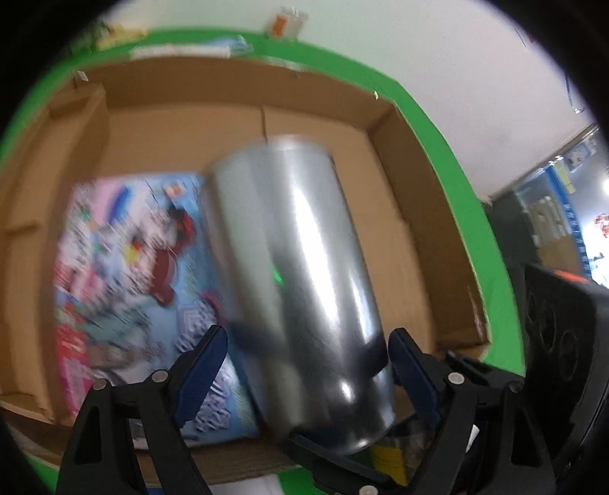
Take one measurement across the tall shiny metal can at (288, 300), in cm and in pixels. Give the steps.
Real size: about 7.9 cm
Endpoints: (227, 316), (369, 281)
Size in the image = sqrt((369 - 227)^2 + (316 - 281)^2) = 146 px
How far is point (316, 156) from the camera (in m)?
0.121
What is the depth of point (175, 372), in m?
0.066
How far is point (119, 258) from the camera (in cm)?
12.0
